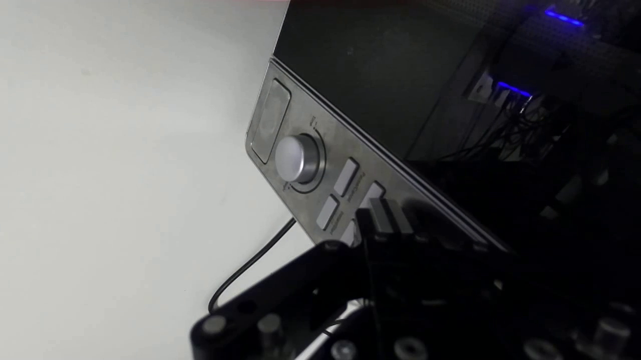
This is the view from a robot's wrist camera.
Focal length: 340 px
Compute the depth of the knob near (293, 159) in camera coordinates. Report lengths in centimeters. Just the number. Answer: 21
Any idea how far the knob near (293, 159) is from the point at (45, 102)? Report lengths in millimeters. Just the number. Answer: 149
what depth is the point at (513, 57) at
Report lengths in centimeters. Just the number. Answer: 13
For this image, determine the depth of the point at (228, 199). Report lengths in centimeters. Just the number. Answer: 34
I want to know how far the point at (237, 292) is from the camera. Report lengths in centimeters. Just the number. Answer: 45
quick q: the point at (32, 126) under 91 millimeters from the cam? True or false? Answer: False
